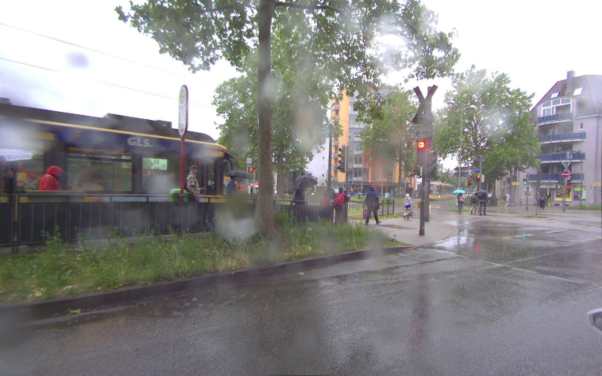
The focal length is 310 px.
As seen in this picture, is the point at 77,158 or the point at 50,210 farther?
the point at 77,158

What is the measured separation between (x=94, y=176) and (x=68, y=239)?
2.92 m

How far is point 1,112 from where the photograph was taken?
7.23 m

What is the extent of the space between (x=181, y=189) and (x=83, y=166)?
9.62ft

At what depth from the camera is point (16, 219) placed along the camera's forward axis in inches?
212

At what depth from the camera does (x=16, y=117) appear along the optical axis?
730 centimetres

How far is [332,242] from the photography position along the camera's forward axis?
7597 millimetres

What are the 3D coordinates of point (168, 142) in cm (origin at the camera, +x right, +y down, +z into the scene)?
(-421, -142, 962)

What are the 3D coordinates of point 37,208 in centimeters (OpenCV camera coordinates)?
(-481, 31, 559)

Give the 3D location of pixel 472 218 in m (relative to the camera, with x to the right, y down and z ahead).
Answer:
(11.62, 1.85, 21.18)

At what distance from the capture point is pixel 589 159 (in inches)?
1643

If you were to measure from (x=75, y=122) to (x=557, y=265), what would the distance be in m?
37.8

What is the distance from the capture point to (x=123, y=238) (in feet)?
20.2

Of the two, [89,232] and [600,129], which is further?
[600,129]

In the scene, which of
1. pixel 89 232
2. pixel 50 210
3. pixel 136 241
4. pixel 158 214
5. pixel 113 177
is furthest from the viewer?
pixel 113 177

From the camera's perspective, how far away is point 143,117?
9410 millimetres

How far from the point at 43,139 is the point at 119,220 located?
3357 millimetres

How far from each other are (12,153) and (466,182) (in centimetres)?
3884

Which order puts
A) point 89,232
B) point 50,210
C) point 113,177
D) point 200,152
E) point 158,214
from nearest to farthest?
point 50,210
point 89,232
point 158,214
point 113,177
point 200,152

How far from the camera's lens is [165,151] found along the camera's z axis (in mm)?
9553

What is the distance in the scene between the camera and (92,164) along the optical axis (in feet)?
27.3

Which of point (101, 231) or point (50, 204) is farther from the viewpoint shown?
point (101, 231)

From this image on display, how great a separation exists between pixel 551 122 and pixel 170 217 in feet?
184
